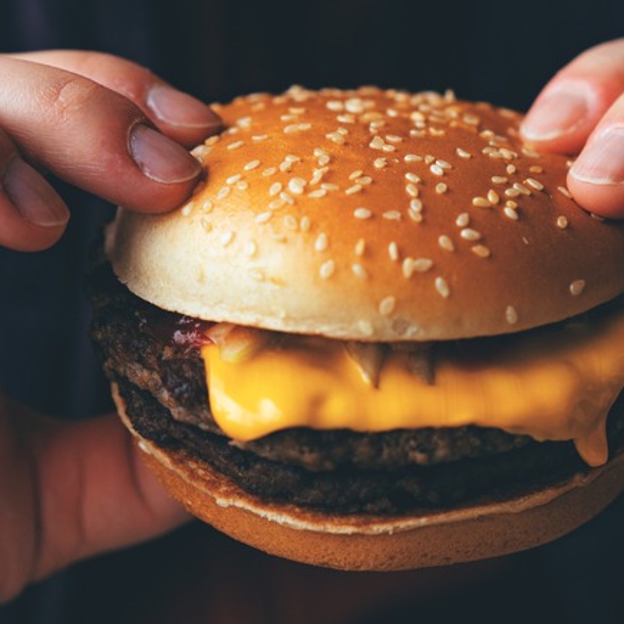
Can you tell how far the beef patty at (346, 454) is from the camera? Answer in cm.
20 centimeters

